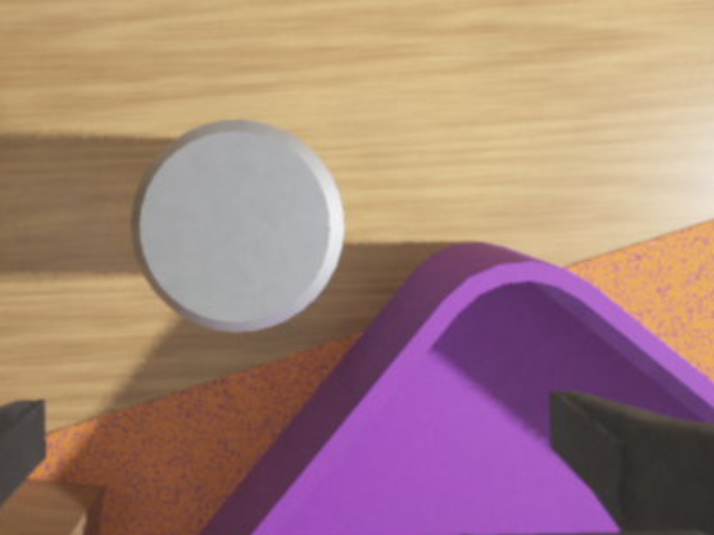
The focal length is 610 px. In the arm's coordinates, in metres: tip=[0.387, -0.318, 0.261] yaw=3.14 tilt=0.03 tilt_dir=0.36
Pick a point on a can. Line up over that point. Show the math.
Can: pixel (237, 226)
Spot straight below the gripper: (309, 280)
Offset right in the picture ~ -0.021 m
Offset up in the picture ~ 0.038 m
Picture right, in the arm's axes = (cos(yaw), sin(yaw)) = (cos(3.14), sin(3.14)) = (-1.000, 0.002)
Picture up, in the arm's axes = (-sin(yaw), cos(yaw)) = (-0.002, -1.000)
Move = offset right * picture right + offset up * picture up = -0.021 * (-1.000, 0.002) + 0.038 * (-0.002, -1.000) = (0.021, -0.038) m
New position = tip + move = (0.387, -0.318) + (0.021, -0.038) = (0.408, -0.356) m
Length of the move = sqrt(0.021**2 + (-0.038)**2) = 0.043 m
Lined up to begin with (within 0.02 m)? 0.043 >= 0.02, so no
